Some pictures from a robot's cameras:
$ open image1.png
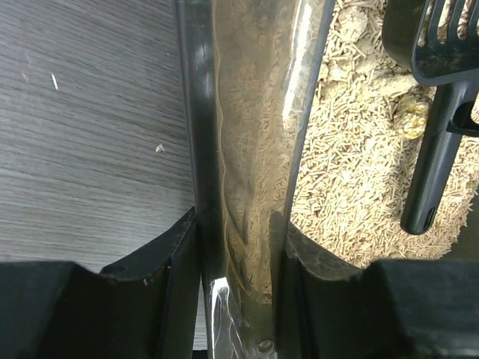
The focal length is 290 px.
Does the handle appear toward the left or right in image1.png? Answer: right
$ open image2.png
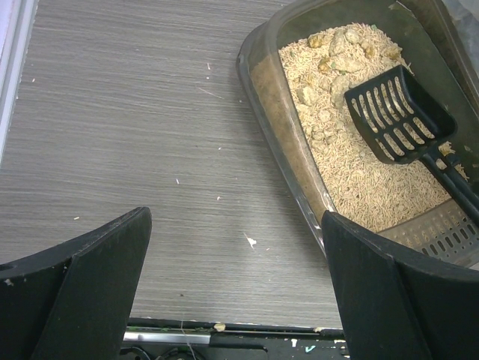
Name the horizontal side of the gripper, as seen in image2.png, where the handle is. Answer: right
